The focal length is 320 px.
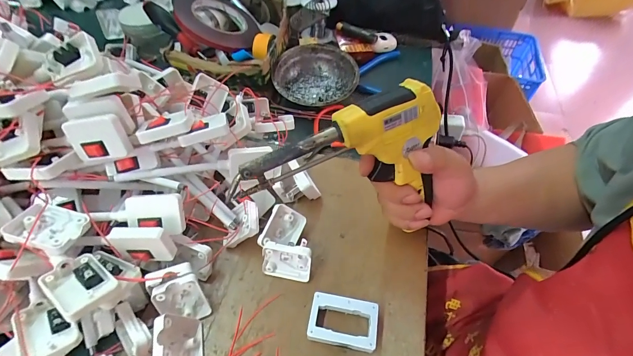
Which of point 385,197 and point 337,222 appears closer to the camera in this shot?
point 385,197

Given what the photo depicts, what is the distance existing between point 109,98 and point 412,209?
29.3 cm

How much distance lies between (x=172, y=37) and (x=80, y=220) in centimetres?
33.5

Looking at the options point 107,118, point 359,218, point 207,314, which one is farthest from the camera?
point 359,218

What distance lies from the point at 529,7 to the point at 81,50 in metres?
2.613

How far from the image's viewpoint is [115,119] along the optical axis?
271 millimetres

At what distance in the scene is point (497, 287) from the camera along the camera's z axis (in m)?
0.399

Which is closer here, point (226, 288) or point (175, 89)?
point (226, 288)

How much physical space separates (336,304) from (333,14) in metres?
0.513

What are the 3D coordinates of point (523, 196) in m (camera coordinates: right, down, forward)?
(0.228, 0.021, 0.349)

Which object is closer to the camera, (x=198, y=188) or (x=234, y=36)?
(x=198, y=188)

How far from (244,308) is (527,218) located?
0.321 metres

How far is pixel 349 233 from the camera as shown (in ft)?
1.170

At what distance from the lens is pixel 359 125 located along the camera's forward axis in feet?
0.816

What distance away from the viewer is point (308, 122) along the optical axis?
47.2 cm

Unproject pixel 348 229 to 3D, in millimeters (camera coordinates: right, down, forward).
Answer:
(36, 58, 359)

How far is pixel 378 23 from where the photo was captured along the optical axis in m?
0.642

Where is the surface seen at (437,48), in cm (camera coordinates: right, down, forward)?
(22.2, -23.9, 58.1)

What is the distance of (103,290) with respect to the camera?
0.801ft

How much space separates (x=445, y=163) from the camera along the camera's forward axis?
273mm

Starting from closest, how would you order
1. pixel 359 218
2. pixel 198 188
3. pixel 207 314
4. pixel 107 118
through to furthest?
1. pixel 107 118
2. pixel 207 314
3. pixel 198 188
4. pixel 359 218

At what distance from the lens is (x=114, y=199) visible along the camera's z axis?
0.329 m
